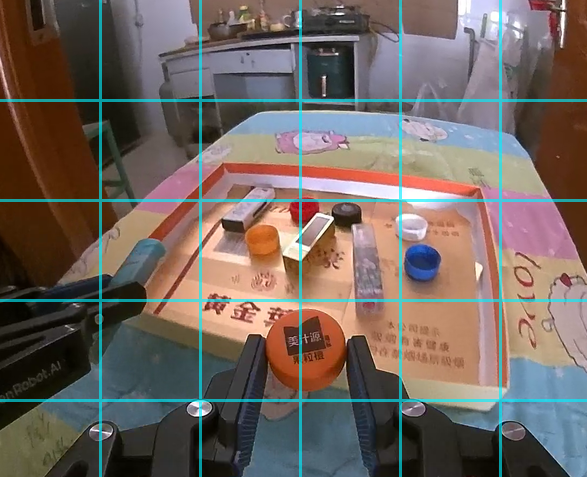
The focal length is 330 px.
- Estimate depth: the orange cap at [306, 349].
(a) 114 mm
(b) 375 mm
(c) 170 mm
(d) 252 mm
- (a)
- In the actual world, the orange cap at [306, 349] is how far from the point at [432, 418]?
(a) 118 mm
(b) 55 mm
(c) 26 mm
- (b)
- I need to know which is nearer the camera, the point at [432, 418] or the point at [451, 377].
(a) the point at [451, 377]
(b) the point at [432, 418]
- (b)
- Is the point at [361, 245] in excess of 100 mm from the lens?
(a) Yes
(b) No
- (a)
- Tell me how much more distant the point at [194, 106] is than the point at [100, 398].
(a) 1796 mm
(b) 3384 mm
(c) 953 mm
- (a)
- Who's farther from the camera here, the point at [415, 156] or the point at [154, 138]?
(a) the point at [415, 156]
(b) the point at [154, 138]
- (b)
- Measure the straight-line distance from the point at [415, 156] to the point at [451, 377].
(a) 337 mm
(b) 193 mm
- (a)
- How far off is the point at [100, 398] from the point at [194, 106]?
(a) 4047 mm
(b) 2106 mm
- (b)
